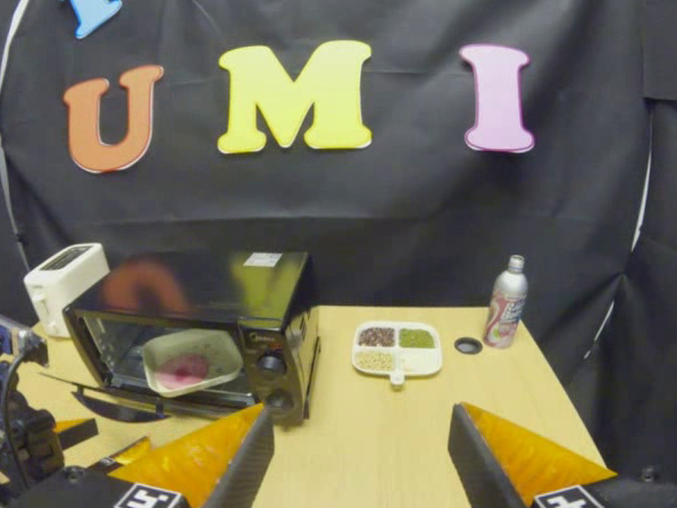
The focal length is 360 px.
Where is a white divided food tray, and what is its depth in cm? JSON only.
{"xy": [387, 358], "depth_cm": 59.3}
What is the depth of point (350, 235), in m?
0.814
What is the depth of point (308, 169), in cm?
75.6
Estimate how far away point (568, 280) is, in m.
0.844
